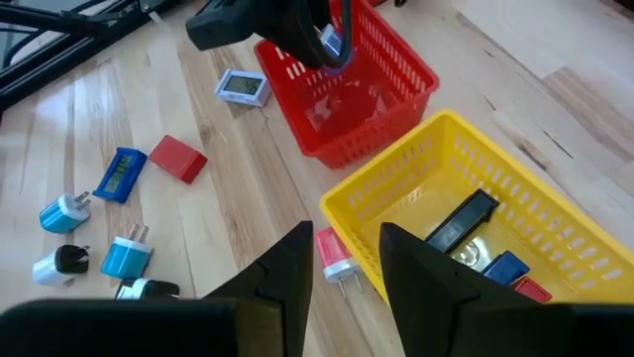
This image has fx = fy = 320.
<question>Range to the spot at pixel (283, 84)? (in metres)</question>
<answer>0.325 meters</answer>
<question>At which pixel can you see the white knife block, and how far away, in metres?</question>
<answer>This image doesn't seem to have a white knife block in it.</answer>
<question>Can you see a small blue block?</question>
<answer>yes</answer>
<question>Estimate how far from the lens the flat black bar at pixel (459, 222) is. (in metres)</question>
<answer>0.212 meters</answer>
